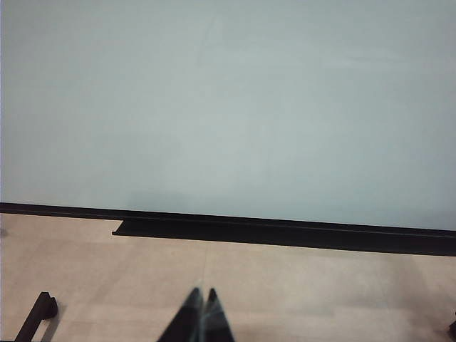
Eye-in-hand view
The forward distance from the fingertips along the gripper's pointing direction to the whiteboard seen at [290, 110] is 0.425 meters.
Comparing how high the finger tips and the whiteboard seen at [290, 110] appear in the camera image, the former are lower.
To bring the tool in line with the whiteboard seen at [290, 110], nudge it right.
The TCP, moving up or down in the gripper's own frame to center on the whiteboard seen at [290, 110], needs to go 0.081 meters down.
